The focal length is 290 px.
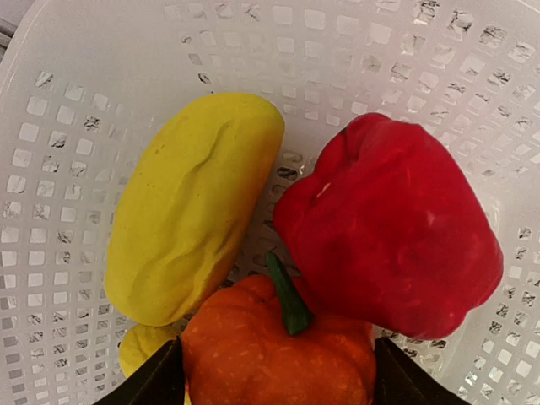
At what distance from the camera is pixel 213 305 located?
0.089 metres

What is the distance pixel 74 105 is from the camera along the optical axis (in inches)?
3.67

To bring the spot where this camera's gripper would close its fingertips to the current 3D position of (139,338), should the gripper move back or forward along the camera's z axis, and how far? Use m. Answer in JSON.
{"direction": "forward", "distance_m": 0.026}

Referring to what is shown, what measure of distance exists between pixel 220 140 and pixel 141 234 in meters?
0.048

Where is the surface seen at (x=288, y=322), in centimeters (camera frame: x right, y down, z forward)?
(0.4, 3.5, 8.2)

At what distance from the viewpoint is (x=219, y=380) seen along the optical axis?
0.069 meters

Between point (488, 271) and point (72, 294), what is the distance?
0.178m

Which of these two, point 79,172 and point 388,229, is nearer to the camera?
point 388,229

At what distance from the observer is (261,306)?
0.291 feet

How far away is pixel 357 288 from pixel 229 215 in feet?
0.181

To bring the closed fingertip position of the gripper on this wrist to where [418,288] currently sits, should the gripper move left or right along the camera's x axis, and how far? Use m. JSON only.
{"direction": "right", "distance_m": 0.041}

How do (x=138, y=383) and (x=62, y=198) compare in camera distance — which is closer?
(x=138, y=383)

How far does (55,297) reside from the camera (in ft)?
0.344

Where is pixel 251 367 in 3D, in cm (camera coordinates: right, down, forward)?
(-0.7, 4.3, 6.8)

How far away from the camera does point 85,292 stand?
12.3 cm

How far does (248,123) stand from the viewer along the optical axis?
0.107 m

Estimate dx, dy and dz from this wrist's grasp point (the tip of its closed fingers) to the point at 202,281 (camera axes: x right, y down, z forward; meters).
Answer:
(-0.029, -0.024, 0.014)

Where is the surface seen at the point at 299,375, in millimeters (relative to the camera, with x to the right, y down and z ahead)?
(6, 44, 67)

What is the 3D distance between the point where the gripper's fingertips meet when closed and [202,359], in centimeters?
3.0

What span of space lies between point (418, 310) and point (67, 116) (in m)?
0.147

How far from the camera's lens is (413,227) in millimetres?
72

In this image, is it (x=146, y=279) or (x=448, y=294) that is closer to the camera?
(x=448, y=294)

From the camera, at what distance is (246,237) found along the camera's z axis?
155 mm

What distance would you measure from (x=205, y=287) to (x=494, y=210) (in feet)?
0.521

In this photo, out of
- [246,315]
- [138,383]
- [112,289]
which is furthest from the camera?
[112,289]

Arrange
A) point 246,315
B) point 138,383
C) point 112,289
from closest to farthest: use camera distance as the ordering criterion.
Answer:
1. point 138,383
2. point 246,315
3. point 112,289

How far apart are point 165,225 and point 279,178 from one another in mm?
70
